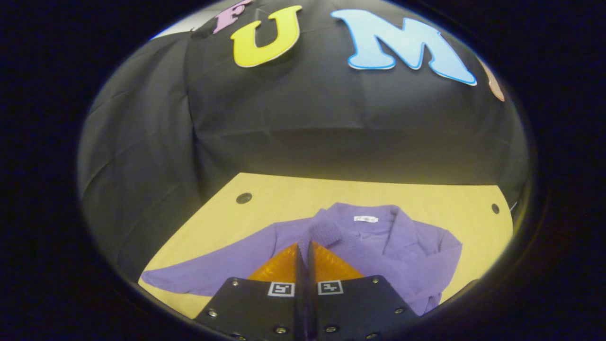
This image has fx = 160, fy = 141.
[request] Camera distance of the black cloth wall at (x=331, y=128)?
[A] 38 cm [B] 73 cm
[reply] [A] 38 cm
[request] Camera distance of the yellow wooden table at (x=284, y=194)?
[A] 17 cm [B] 27 cm [C] 43 cm
[reply] [C] 43 cm
[request] Camera distance of the small white tag at (x=365, y=219)?
[A] 58 cm [B] 29 cm
[reply] [B] 29 cm
